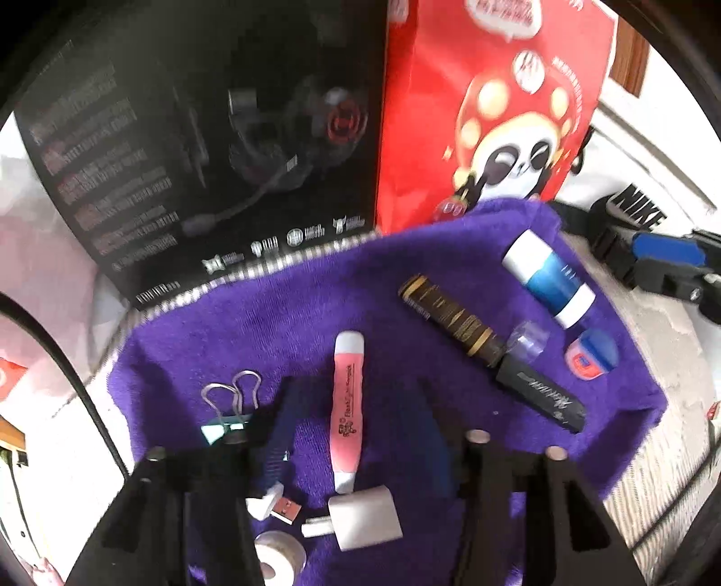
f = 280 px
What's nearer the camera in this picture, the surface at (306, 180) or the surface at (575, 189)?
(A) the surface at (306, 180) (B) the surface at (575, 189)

(A) the surface at (306, 180)

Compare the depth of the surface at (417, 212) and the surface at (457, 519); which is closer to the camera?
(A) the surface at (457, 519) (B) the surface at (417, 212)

(A) the surface at (457, 519)

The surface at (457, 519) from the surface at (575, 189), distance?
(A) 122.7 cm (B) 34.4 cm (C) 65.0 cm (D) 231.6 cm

(B) 34.4 cm

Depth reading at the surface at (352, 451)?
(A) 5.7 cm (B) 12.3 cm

(B) 12.3 cm

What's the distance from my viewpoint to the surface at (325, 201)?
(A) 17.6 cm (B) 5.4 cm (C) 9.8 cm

(A) 17.6 cm

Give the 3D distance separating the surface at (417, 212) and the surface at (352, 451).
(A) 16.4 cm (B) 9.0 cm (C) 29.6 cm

(A) 16.4 cm

